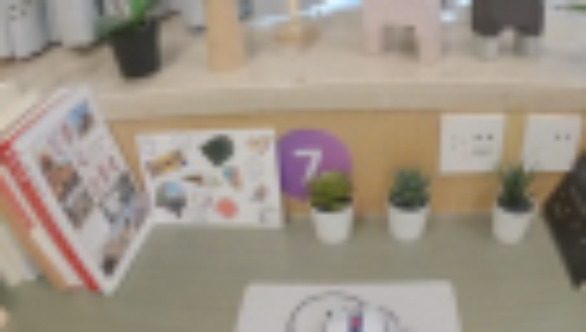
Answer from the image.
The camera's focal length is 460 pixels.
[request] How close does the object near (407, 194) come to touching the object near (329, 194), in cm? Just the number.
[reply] 5.3
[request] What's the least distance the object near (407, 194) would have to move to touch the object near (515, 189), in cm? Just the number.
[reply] 9.1
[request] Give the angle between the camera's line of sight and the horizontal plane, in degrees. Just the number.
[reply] 32
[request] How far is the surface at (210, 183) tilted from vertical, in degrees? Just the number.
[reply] 9
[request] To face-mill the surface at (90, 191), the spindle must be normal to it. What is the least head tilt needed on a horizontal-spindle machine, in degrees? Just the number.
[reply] 13
